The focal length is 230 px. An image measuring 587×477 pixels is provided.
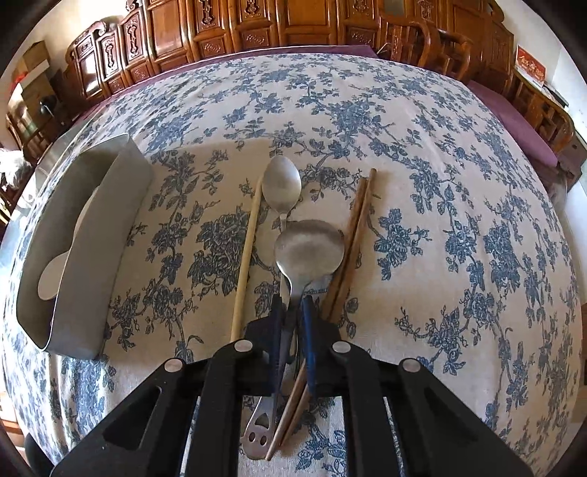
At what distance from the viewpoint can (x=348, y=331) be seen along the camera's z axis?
0.124 metres

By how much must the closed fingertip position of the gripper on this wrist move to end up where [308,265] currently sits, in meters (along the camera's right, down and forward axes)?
(0.009, -0.026, 0.005)

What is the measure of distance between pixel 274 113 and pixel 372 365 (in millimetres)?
256

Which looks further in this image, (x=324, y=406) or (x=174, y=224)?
(x=174, y=224)

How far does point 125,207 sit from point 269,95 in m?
0.225

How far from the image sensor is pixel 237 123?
0.224 meters

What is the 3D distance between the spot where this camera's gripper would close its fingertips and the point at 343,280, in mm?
36

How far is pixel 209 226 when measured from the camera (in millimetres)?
162

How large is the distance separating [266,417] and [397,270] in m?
0.122

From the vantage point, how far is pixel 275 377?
70mm

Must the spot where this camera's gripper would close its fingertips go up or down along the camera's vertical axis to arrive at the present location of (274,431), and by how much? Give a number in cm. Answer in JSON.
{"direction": "down", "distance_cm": 6.6}

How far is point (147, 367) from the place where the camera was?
11.7 cm

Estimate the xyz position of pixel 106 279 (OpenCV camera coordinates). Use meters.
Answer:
(-0.151, 0.026, 0.137)

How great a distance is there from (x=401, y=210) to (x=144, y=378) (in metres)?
0.227

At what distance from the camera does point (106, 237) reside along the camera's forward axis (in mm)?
137

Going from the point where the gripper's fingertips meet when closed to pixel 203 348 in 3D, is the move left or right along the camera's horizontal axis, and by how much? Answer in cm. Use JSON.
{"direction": "left", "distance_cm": 5.6}

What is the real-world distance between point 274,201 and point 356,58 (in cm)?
41.5

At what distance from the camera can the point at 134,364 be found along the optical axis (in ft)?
0.384

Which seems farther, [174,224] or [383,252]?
[174,224]

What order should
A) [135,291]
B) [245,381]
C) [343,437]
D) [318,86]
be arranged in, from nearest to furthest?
[245,381], [343,437], [135,291], [318,86]

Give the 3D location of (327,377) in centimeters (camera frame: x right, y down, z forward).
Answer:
(1.2, 4.5, 6.9)

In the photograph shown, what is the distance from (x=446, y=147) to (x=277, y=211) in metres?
0.206

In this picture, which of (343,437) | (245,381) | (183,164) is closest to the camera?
(245,381)

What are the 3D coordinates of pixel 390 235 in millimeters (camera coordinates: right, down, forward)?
(69, -9, 150)

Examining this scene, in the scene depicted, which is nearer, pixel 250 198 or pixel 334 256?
pixel 334 256

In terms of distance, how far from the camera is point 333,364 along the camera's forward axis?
7.4cm

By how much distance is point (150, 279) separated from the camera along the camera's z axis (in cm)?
14.6
